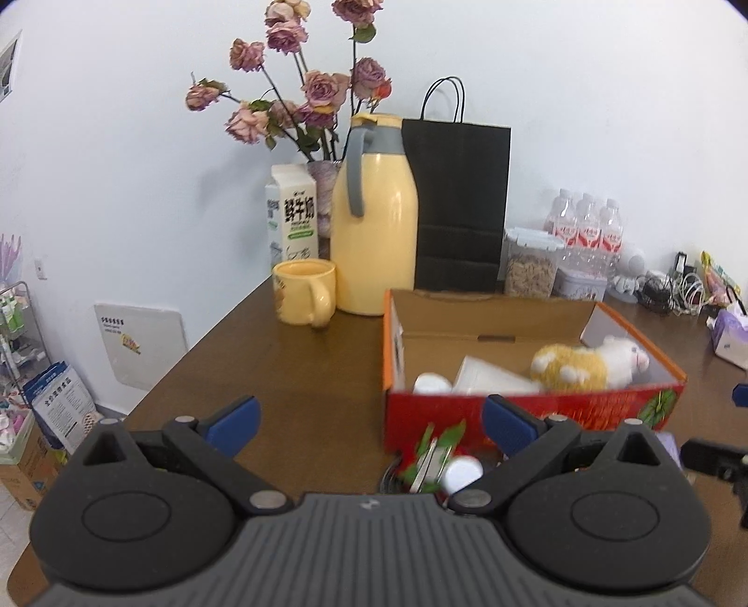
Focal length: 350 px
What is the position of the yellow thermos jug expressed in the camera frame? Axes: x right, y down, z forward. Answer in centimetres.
(0.5, -16.3, 48.4)
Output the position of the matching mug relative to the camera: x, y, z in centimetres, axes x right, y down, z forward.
(-9.8, -4.1, 48.9)
